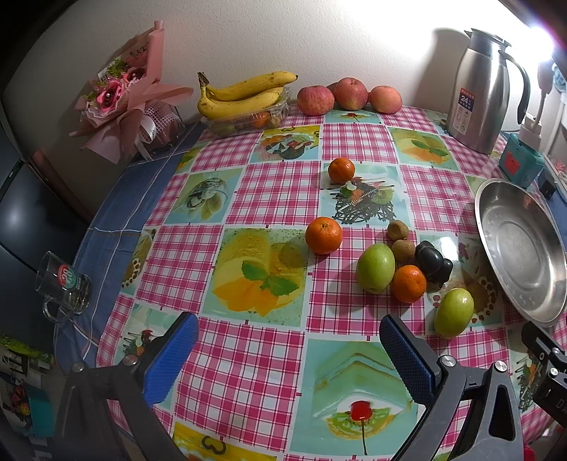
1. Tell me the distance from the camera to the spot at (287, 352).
The distance from the camera to the spot at (287, 352) is 19.3 centimeters.
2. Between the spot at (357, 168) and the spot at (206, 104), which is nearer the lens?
Between the spot at (206, 104) and the spot at (357, 168), the lens is nearest to the spot at (357, 168).
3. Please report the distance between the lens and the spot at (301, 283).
The scene depth at the spot at (301, 283) is 22.9 centimeters.
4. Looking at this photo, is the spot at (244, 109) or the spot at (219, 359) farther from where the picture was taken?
Of the spot at (244, 109) and the spot at (219, 359), the one sitting further away is the spot at (244, 109).
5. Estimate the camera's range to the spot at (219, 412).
The distance between the camera and the spot at (219, 412) comes out to 16.2 centimeters.
